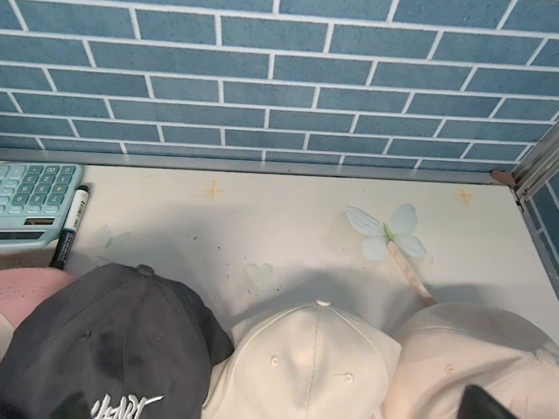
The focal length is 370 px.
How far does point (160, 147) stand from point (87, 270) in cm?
20.3

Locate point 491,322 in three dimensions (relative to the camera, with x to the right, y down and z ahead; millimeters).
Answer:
(226, 112, 409)

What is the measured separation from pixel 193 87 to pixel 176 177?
0.426ft

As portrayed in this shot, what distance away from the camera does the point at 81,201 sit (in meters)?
0.486

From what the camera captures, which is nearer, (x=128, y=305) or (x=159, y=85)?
(x=128, y=305)

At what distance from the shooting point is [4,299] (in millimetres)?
379

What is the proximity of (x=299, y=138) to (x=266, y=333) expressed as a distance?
11.77 inches

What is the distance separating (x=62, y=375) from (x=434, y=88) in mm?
500

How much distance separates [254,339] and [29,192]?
0.357 meters

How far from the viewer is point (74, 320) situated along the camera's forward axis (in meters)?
0.296

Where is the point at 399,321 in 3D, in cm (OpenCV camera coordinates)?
(14.9, 12.9, 47.3)

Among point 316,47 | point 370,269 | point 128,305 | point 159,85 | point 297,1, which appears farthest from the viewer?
point 370,269

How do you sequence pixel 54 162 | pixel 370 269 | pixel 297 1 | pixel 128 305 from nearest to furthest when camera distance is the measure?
1. pixel 128 305
2. pixel 297 1
3. pixel 370 269
4. pixel 54 162

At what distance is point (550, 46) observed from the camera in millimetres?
432

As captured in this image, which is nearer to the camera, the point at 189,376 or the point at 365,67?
the point at 189,376

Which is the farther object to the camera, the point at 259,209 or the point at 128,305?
the point at 259,209

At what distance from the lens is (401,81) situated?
479mm

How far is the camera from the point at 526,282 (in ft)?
1.729

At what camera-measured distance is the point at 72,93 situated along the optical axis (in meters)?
0.478

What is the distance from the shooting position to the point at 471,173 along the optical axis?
2.049 feet

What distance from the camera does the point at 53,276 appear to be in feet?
1.296

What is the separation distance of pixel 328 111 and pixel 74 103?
0.354 metres

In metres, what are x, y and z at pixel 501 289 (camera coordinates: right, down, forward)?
(0.299, 0.100, 0.515)
